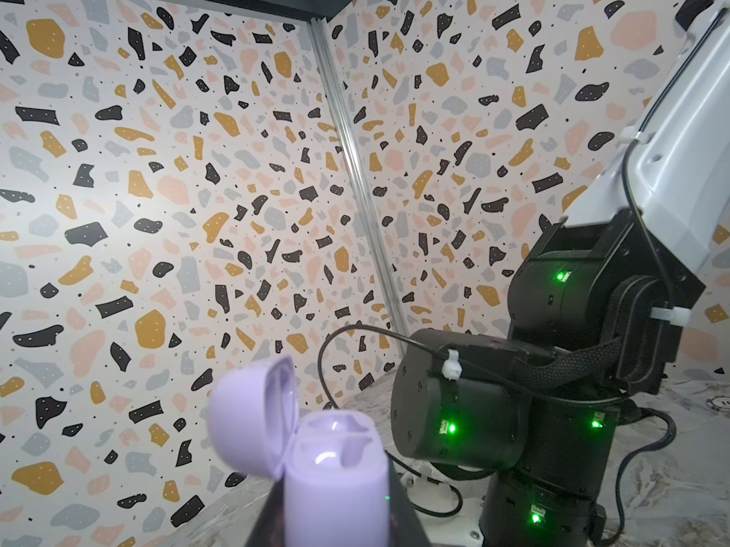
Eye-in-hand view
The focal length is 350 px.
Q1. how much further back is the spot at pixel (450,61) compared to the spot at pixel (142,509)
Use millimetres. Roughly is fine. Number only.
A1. 262

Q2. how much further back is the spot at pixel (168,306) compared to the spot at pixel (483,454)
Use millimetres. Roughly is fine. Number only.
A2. 444

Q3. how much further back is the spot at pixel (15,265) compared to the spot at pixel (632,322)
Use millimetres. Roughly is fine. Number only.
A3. 295

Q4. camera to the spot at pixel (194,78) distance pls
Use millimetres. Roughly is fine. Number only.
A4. 726

